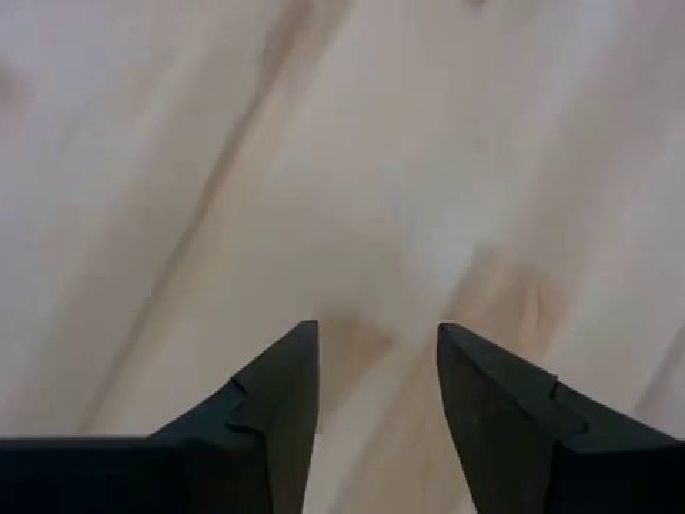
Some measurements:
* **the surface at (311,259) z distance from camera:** 176 millimeters
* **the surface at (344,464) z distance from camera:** 177 millimeters
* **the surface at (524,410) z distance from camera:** 67 millimeters
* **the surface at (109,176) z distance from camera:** 172 millimeters
